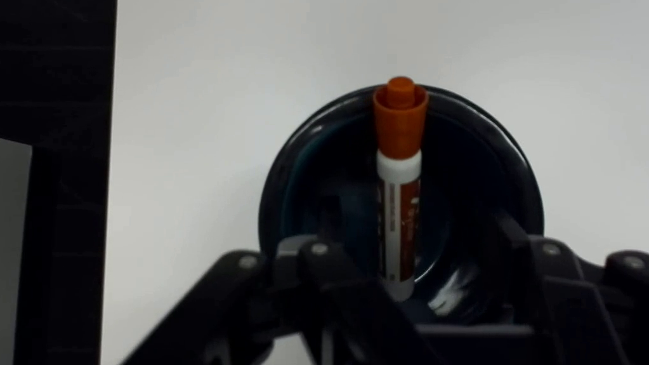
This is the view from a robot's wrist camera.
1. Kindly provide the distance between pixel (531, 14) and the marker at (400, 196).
The estimated distance from the marker at (400, 196) to pixel (531, 14) is 15.7 centimeters.
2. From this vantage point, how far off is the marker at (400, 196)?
The marker at (400, 196) appears at a camera distance of 18.5 centimeters.
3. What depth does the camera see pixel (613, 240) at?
Looking through the camera, pixel (613, 240) is about 25.5 centimeters away.
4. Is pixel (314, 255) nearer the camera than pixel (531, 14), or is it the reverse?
Pixel (314, 255) and pixel (531, 14) differ in depth, and the closer of them is pixel (314, 255).
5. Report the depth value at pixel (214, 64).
From the lens, pixel (214, 64) is about 26.6 centimeters away.
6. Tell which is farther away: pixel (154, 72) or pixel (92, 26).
As for pixel (154, 72) and pixel (92, 26), the farther away is pixel (92, 26).
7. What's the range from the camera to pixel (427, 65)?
Looking through the camera, pixel (427, 65) is about 26.4 centimeters away.
